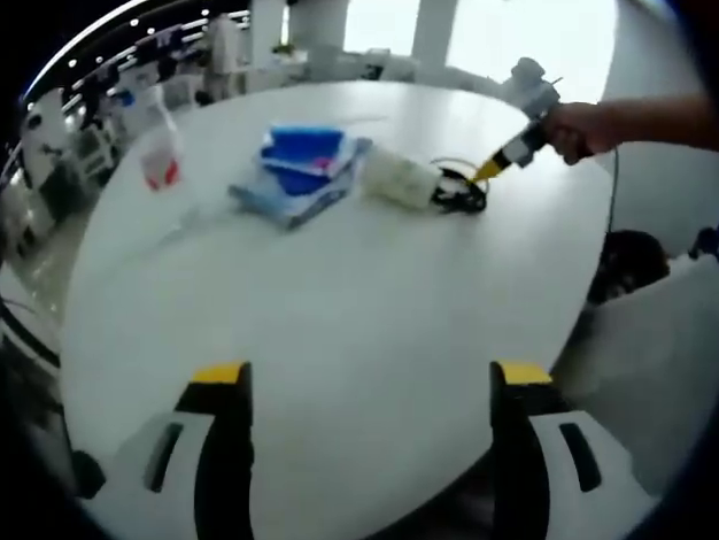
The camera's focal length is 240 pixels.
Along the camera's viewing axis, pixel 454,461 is 12 centimetres out.
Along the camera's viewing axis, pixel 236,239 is 23 centimetres out.
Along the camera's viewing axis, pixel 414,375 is 17 centimetres out.
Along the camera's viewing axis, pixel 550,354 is 17 centimetres out.
